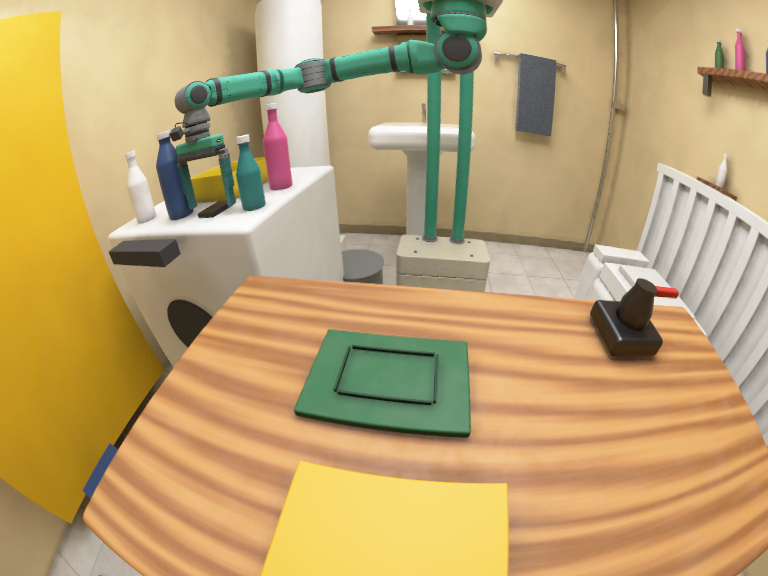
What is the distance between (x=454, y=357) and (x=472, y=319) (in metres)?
0.092

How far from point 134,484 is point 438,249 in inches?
54.39

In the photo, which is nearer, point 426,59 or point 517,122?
point 426,59

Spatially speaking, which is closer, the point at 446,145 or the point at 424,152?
the point at 446,145

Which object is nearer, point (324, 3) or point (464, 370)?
point (464, 370)

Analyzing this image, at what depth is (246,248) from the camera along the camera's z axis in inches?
23.17

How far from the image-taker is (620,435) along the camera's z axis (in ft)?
0.765

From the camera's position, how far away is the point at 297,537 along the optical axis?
14.8cm

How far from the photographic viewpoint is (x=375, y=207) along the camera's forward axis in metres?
2.434

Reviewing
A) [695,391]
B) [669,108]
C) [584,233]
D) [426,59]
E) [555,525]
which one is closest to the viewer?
[555,525]

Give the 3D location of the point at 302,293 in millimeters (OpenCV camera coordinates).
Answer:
(-131, 9, 474)

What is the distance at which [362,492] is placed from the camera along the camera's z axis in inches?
7.07

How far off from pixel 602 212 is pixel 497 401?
102.76 inches

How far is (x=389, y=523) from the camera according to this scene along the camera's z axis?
160 mm

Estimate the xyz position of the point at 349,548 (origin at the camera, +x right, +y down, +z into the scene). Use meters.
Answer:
(-0.023, 0.170, 0.144)

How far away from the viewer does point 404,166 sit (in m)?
2.199

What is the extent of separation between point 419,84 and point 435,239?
1265 millimetres

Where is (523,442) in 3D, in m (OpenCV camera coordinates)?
(0.140, 0.155, 0.252)

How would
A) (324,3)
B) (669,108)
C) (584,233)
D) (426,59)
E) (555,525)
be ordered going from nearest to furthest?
1. (555,525)
2. (426,59)
3. (669,108)
4. (324,3)
5. (584,233)

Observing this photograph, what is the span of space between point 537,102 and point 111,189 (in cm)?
254.8

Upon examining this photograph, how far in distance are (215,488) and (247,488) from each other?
35 millimetres

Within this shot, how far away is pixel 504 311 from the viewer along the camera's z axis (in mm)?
423

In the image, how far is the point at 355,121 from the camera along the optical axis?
6.709ft
